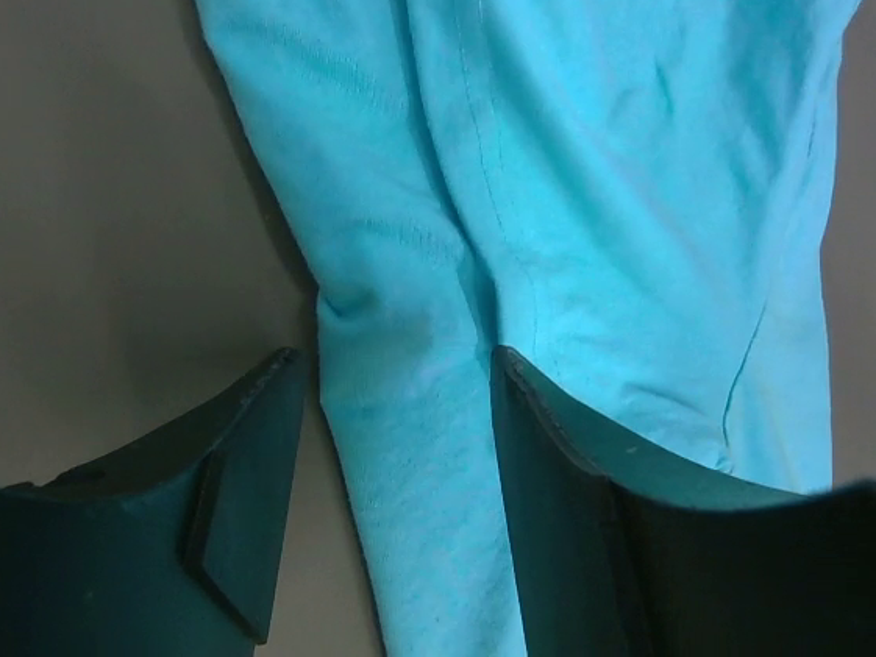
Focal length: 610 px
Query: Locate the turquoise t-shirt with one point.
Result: <586, 142>
